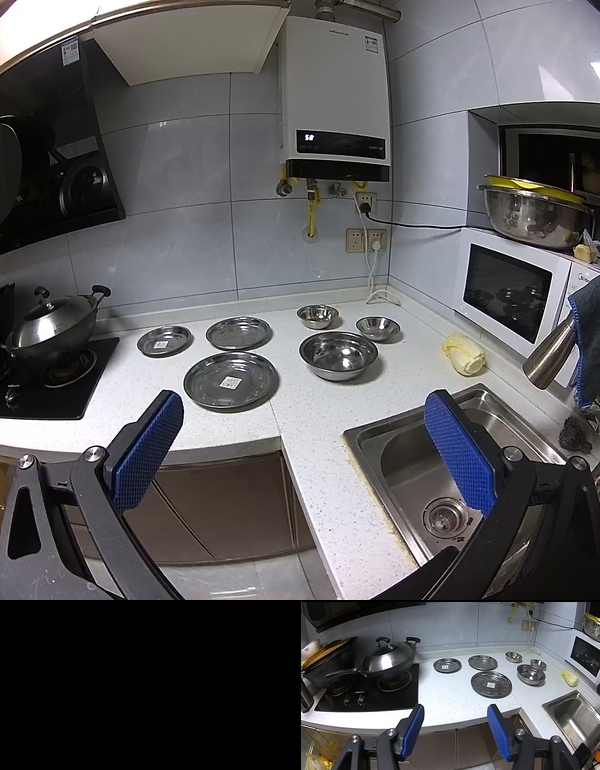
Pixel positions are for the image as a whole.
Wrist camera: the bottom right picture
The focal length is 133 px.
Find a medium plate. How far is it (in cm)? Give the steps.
Pixel: (482, 662)
Opposite edges: (468, 662), (497, 662)
Apparent size = 497 - 468 = 29 px
Physical size ≈ 20.5 cm
Depth = focal length × physical size / apparent size = 133 × 20.5 / 29 = 94.0 cm
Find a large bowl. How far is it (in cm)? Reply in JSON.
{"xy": [531, 674], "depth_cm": 75.5}
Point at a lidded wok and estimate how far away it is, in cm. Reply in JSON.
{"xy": [388, 660], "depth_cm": 55.4}
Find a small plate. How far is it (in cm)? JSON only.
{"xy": [447, 665], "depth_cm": 88.1}
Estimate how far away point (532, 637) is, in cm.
110.1
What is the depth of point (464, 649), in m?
1.003
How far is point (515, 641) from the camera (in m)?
1.087
